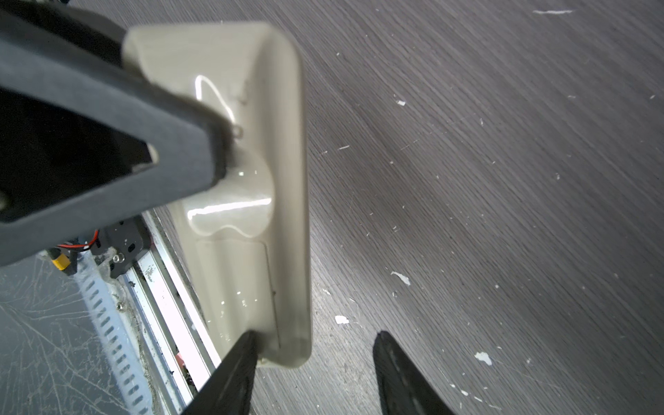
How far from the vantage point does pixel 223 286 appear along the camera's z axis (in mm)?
81

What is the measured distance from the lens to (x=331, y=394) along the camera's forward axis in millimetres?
196

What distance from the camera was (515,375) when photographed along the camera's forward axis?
0.16 m

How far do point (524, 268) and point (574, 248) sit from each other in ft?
0.11

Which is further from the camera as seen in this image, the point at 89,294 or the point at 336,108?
the point at 89,294

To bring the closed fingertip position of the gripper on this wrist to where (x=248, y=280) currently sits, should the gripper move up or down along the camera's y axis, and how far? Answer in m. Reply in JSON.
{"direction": "up", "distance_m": 0.028}

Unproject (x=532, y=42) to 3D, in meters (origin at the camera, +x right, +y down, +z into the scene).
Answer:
(0.159, -0.115, 0.171)

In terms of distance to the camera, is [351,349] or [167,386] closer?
[351,349]

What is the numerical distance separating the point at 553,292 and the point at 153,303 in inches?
13.97

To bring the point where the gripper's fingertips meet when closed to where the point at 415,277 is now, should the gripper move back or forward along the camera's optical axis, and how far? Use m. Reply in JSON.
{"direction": "forward", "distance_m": 0.090}

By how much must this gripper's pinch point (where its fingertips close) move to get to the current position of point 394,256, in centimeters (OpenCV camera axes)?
(6.3, -1.5, 9.5)

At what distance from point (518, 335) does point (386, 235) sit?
0.11 m

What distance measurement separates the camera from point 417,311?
18.3cm

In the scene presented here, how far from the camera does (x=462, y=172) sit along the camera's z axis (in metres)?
0.18

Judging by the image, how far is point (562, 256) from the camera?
160 millimetres

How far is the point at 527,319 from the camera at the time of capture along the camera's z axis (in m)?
0.16

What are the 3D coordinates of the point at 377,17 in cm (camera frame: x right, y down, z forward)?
(5.3, -15.7, 20.3)

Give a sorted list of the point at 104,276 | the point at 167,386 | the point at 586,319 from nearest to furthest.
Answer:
the point at 586,319
the point at 167,386
the point at 104,276

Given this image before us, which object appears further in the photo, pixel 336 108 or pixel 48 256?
pixel 48 256

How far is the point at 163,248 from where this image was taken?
9.88 inches

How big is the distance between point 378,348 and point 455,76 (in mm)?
196

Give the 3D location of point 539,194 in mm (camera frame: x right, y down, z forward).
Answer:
(159, -10, 166)

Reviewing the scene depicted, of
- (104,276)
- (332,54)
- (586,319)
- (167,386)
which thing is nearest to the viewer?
(586,319)

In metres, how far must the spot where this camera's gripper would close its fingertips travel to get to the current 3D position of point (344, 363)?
0.12

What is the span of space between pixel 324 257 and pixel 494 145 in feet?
0.51

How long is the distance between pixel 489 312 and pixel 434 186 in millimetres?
95

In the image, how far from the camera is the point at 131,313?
251 mm
